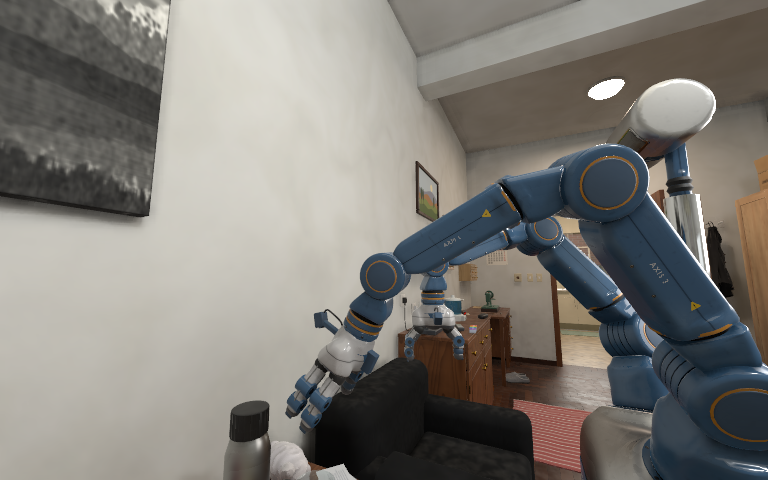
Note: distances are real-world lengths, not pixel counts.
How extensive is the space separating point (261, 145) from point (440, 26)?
7.050 feet

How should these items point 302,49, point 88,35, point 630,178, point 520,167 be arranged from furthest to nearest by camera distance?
point 520,167 > point 302,49 > point 88,35 > point 630,178

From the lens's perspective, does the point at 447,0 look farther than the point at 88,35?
Yes

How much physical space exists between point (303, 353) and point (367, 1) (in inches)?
83.03

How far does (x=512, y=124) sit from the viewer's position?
12.860ft

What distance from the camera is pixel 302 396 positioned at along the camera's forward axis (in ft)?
1.372

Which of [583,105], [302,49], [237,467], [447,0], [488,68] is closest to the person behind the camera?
[237,467]

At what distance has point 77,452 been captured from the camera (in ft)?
1.900

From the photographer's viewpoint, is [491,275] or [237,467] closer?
[237,467]

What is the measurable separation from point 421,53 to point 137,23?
2504mm

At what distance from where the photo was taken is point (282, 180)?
1.115 m

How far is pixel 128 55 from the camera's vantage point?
65.8 centimetres

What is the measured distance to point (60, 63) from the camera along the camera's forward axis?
55.9 centimetres

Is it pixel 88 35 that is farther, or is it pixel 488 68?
pixel 488 68

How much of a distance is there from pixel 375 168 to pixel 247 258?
42.77 inches

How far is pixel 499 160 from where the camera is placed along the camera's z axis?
15.099 feet

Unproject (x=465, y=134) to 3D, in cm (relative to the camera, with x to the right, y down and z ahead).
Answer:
(117.6, -152.2, 419.5)

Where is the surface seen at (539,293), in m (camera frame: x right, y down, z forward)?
(2.222, 0.765, 4.155)

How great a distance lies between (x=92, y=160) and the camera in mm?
593

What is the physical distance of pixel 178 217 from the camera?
772 millimetres

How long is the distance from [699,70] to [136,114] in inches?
178.91

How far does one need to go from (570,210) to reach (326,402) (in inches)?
16.42

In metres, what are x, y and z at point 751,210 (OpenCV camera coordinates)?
(3.557, -0.286, 2.814)
